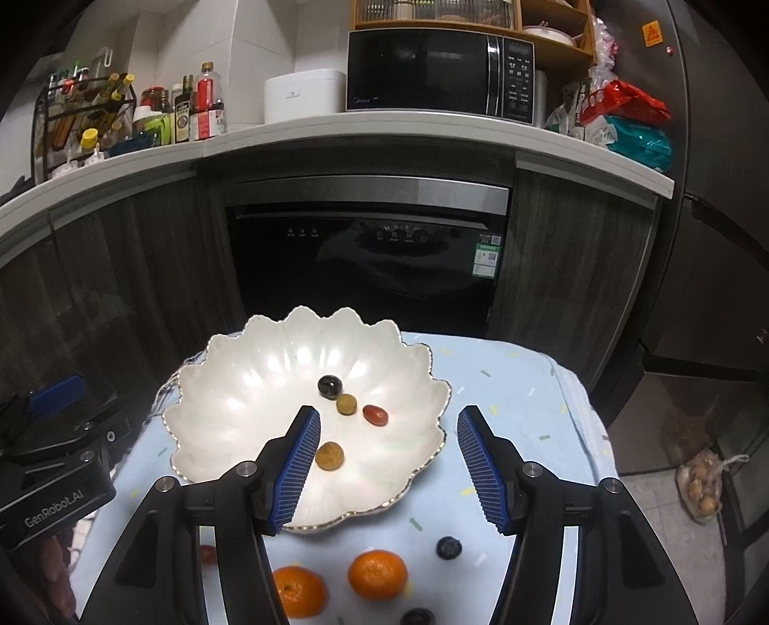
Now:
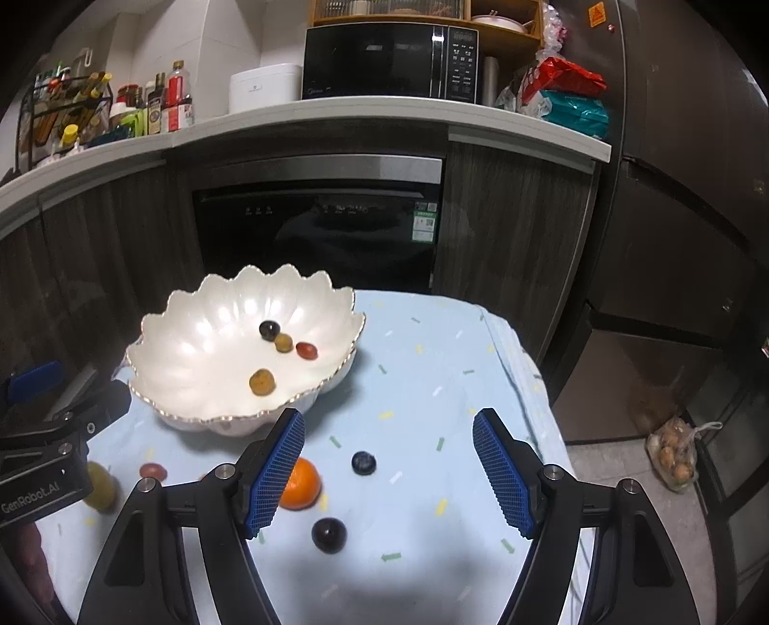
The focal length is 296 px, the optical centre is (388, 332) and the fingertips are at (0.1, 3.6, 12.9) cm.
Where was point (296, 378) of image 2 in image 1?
[368, 450]
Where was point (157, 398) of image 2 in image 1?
[201, 471]
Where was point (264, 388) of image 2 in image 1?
[333, 464]
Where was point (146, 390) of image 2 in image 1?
[188, 463]
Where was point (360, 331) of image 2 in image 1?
[445, 406]
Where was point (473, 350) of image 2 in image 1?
[547, 411]
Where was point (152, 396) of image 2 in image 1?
[195, 470]
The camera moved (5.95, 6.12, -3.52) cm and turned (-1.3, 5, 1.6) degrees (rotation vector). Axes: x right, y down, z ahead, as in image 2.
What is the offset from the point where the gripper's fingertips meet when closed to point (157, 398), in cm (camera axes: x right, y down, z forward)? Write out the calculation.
Match in image 1: (201, 471)
Lens distortion: too large to triangulate
Estimated depth: about 22.5 cm
Right of the camera: about -23.3 cm
Down from the camera: about 6.7 cm
From the fingertips = (right, down, depth) - fingertips = (-23.3, 6.7, 22.5) - (0.1, 3.6, 12.9) = (-23.4, 3.1, 9.6) cm
If I closed now, would that point be between the fingertips? no
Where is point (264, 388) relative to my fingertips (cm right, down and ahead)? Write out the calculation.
Match in image 1: (333, 464)
Lens distortion: too large to triangulate
Estimated depth: about 28.3 cm
Right of the camera: about -12.9 cm
Down from the camera: about 5.8 cm
From the fingertips = (right, down, depth) - fingertips = (-12.9, 5.8, 28.3) - (0.1, 3.6, 12.9) = (-13.0, 2.2, 15.4) cm
If I closed now, would that point be between the fingertips? no
